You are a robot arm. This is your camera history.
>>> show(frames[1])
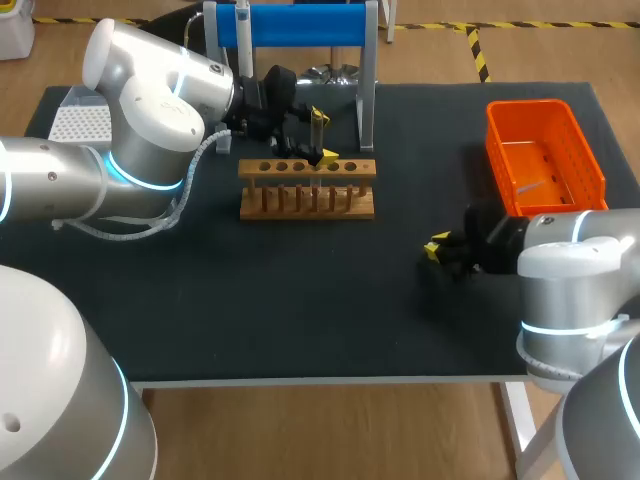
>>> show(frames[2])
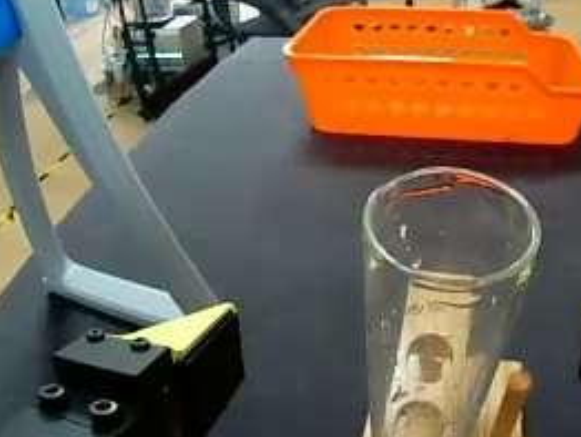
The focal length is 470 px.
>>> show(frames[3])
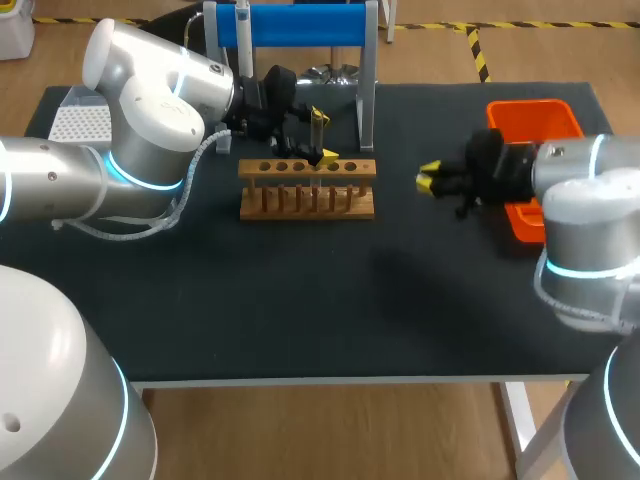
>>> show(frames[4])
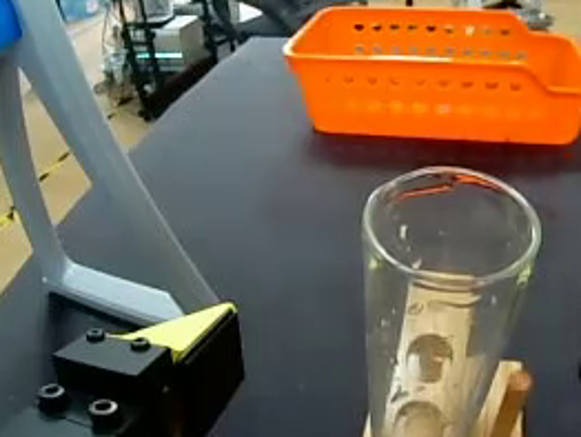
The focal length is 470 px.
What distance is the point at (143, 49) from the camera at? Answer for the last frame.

Approximately 2.356 m

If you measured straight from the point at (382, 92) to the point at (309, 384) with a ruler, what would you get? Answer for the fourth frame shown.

Approximately 0.260 m

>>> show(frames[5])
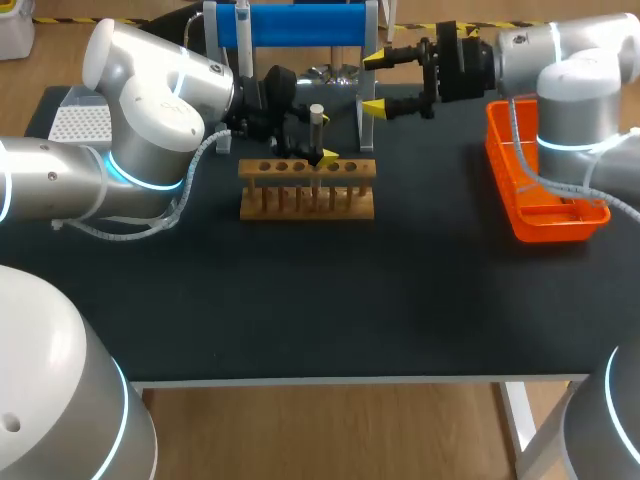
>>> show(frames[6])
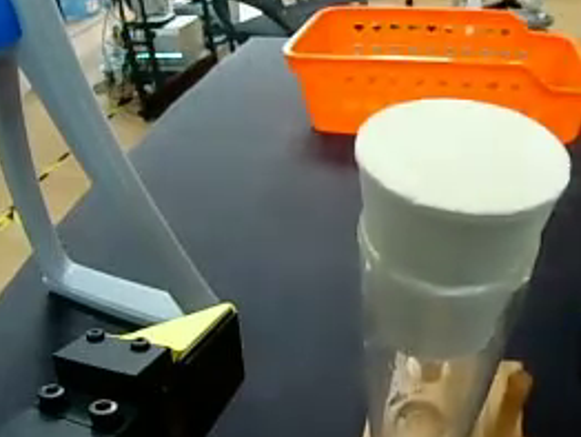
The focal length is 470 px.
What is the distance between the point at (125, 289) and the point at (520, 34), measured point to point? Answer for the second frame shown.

Approximately 0.464 m

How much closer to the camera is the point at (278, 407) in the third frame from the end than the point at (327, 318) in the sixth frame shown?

0.042 m

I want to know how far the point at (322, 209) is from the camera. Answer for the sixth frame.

Approximately 0.377 m

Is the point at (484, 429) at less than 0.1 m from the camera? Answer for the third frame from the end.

No

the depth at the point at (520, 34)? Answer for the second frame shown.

Approximately 0.445 m

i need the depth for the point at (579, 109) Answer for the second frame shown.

Approximately 0.349 m

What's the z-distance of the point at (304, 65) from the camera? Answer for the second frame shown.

Approximately 0.406 m

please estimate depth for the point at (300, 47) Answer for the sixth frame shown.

Approximately 0.440 m

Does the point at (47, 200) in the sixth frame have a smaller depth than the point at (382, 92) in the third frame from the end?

No

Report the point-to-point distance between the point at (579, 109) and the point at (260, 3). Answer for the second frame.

Approximately 1.364 m

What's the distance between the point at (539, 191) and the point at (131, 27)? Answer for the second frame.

Approximately 2.453 m

